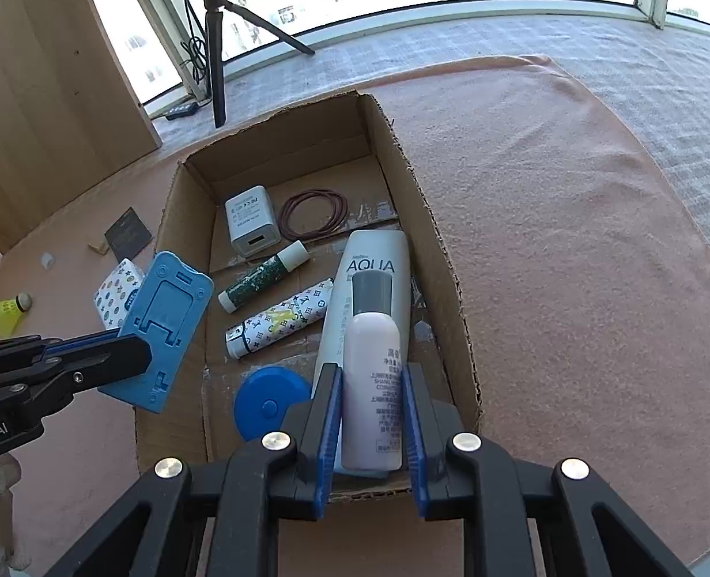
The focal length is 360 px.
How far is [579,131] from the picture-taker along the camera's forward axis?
257mm

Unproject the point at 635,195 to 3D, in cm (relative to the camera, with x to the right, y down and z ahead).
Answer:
(22.4, -7.4, 21.3)

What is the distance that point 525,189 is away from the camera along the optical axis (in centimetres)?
24.1

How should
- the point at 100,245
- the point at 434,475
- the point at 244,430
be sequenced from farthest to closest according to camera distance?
the point at 100,245 > the point at 244,430 > the point at 434,475

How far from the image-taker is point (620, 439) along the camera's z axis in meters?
0.14

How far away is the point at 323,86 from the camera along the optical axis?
0.39m

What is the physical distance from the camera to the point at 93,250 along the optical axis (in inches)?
14.09

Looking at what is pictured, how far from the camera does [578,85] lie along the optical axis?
11.26 inches

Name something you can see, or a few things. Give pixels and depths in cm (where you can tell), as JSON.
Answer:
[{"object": "blue disc", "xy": [268, 401], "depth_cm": 18.8}, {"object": "flat blue phone stand", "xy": [162, 326], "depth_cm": 15.6}, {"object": "pale pink bottle", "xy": [372, 384], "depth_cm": 11.3}, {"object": "wood panel", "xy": [35, 101]}, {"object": "open cardboard box", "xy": [450, 297], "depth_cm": 15.8}, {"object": "tripod", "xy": [215, 42], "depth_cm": 34.8}]

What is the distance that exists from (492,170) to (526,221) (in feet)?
0.18

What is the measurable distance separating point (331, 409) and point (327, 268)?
157 mm

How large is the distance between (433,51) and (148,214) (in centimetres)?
41.3

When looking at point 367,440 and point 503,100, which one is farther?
point 503,100

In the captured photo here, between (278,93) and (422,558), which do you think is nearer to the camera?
(422,558)

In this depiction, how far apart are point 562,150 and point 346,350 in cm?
26.3

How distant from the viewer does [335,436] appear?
95mm

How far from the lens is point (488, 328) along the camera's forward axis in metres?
0.20

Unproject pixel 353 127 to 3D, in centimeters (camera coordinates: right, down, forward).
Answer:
(-0.2, -13.1, 26.9)
